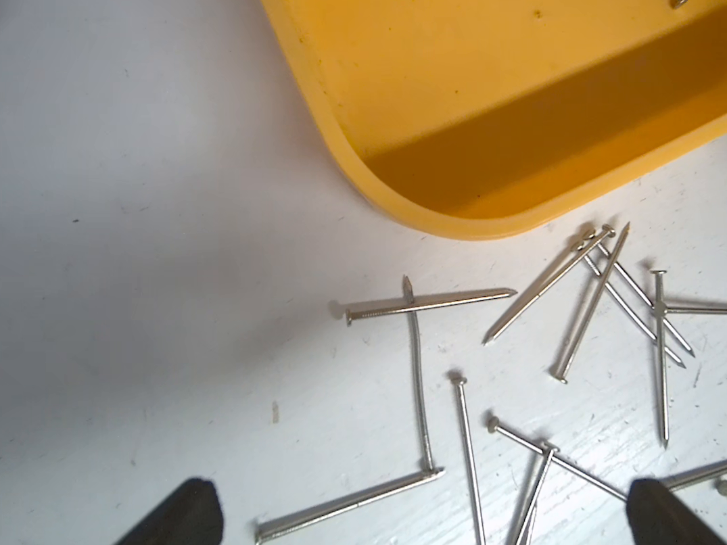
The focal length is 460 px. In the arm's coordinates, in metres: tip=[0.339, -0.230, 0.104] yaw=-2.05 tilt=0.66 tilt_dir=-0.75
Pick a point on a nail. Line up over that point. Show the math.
Nail: pixel (590, 307)
Spot straight below the gripper: (382, 412)
Offset right in the picture ≈ 0.091 m
Offset up in the picture ≈ 0.039 m
Picture right, in the arm's axes = (cos(yaw), sin(yaw)) = (cos(-2.05), sin(-2.05)) = (-0.461, -0.887)
Picture up, in the arm's axes = (-sin(yaw), cos(yaw)) = (0.887, -0.461)
Move = offset right × picture right + offset up × picture up = 0.091 × (-0.461, -0.887) + 0.039 × (0.887, -0.461) = (-0.007, -0.099) m
New position = tip + move = (0.339, -0.230) + (-0.007, -0.099) = (0.332, -0.329) m
Distance to move = √((-0.007)² + (-0.099)²) = 0.099 m
Lined up to begin with (within 0.02 m)? 0.099 ≥ 0.02, so no
